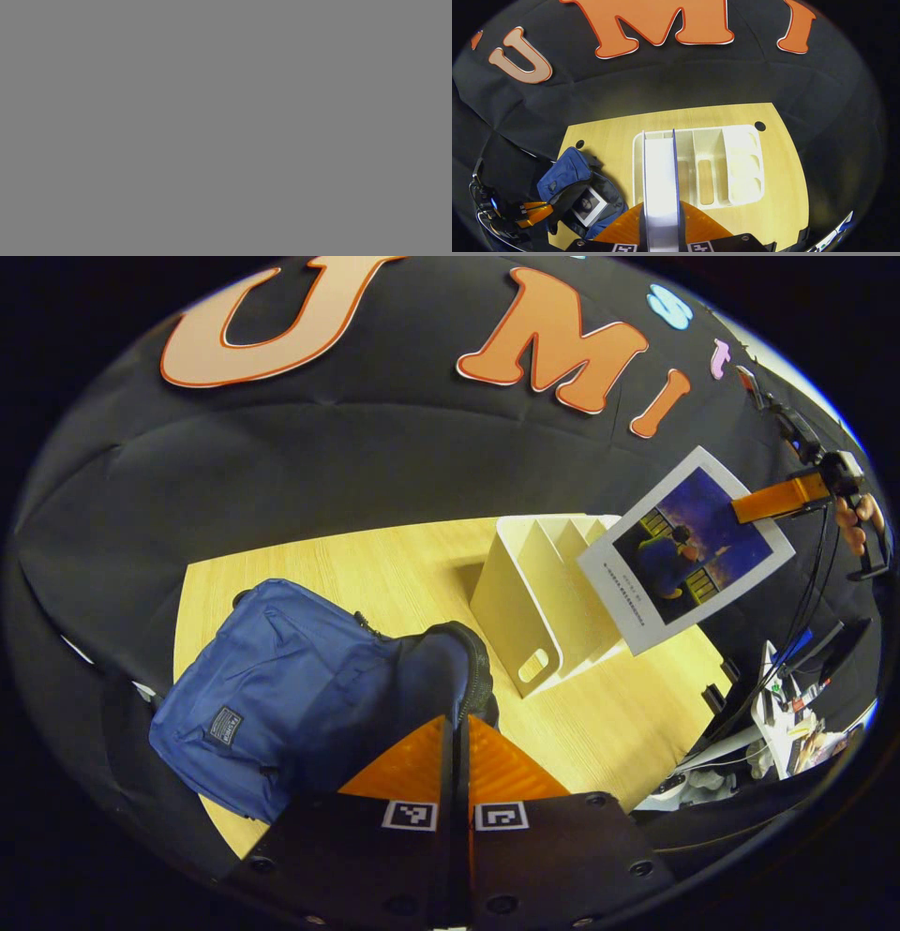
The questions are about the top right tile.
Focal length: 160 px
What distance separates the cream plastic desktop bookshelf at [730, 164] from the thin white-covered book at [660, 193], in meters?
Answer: They're about 0.296 m apart.
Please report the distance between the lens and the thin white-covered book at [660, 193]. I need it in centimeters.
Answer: I'd say 12.5 cm.
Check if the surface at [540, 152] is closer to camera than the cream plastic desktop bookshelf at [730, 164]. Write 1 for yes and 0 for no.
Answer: 0
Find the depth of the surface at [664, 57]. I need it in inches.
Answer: Estimated at 15.2 in.
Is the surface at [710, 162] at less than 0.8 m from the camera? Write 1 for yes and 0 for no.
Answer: 1
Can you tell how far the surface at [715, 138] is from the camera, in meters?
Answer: 0.451 m from the camera.
